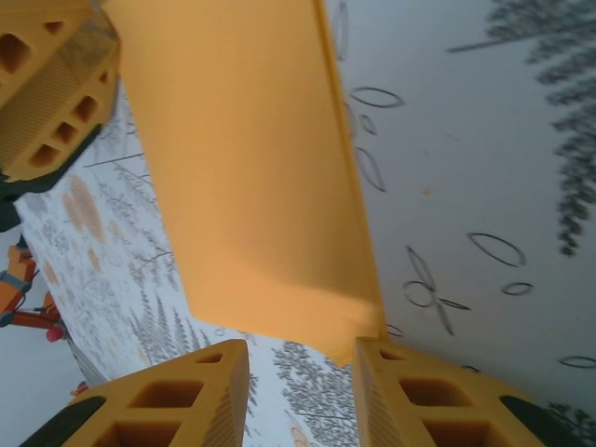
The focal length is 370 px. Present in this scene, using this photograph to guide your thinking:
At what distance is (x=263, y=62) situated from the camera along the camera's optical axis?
86mm

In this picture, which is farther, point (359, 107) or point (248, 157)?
point (248, 157)

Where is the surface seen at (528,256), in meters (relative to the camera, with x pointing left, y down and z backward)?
(-0.039, 0.006, -0.062)

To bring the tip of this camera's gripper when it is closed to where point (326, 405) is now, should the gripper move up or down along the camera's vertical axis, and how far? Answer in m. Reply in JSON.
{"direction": "down", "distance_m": 0.028}

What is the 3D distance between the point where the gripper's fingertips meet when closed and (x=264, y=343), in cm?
4.8

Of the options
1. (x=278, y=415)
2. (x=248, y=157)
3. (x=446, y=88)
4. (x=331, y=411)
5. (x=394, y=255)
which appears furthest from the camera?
(x=278, y=415)

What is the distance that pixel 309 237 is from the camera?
9.7cm

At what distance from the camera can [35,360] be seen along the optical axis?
0.595 meters

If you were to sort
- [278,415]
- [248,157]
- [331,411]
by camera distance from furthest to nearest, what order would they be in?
[278,415] → [331,411] → [248,157]

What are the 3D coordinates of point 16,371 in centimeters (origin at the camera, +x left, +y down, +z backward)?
(44.8, 23.5, -57.7)

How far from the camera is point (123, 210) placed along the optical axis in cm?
19.1

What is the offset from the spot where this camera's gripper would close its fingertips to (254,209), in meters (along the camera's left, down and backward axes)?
(0.014, -0.038, -0.015)

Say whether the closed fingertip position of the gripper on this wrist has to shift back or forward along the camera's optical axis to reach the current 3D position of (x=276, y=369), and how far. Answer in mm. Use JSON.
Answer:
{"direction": "forward", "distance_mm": 46}

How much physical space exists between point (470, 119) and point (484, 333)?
4.2 centimetres

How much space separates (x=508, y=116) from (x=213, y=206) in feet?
0.300

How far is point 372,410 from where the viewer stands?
72 mm

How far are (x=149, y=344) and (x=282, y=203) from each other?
0.674 feet

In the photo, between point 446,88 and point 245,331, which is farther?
point 245,331

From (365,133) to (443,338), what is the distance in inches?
1.88

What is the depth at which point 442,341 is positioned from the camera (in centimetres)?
8.1

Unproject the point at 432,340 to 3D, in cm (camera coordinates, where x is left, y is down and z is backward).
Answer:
(-3.0, 2.7, -8.3)

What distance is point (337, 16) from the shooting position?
0.070m

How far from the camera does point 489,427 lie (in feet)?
0.190

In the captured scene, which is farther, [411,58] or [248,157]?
[248,157]

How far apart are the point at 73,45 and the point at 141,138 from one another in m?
0.037

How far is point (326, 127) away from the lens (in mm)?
81

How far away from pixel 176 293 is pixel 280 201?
0.354 feet
